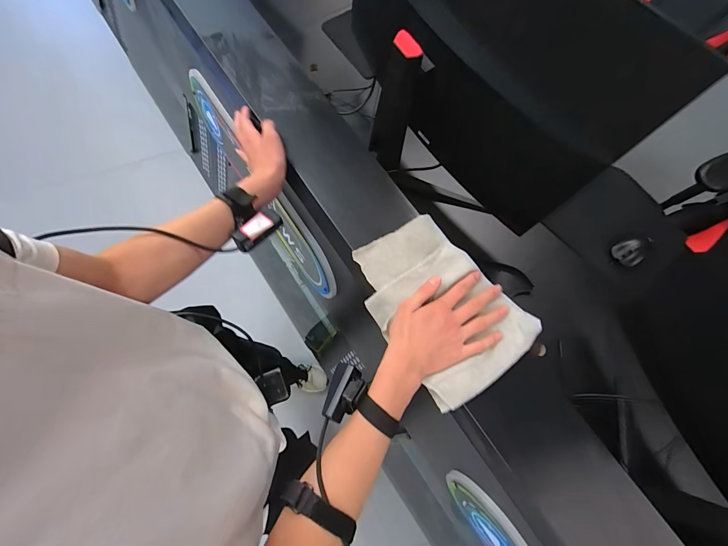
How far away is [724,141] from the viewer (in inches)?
35.17

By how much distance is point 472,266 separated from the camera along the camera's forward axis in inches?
19.27

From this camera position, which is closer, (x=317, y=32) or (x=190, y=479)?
(x=190, y=479)

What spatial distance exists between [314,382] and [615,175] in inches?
46.41

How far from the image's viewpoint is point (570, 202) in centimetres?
81.3

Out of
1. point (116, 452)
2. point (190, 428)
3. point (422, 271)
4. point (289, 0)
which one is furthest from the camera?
point (289, 0)

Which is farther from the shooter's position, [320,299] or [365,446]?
[320,299]

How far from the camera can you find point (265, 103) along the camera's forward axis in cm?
58.2

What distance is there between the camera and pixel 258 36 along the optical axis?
2.113ft

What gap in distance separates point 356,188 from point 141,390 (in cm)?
42.3

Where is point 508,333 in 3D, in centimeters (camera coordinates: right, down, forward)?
(20.1, 8.4, 46.6)

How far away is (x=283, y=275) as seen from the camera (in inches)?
49.67

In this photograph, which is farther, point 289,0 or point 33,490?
point 289,0

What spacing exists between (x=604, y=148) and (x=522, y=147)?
0.116 m

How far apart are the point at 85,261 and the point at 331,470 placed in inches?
13.35

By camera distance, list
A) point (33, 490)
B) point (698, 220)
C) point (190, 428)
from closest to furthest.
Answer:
point (33, 490)
point (190, 428)
point (698, 220)

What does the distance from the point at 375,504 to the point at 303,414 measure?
53.2 centimetres

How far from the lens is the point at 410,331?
17.06 inches

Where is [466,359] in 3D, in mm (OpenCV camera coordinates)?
(138, 116, 451)

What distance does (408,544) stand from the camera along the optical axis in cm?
123.6

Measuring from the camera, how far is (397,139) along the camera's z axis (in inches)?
31.41

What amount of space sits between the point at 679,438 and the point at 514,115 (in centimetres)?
71.2

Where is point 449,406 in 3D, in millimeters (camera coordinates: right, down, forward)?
(114, 177, 443)
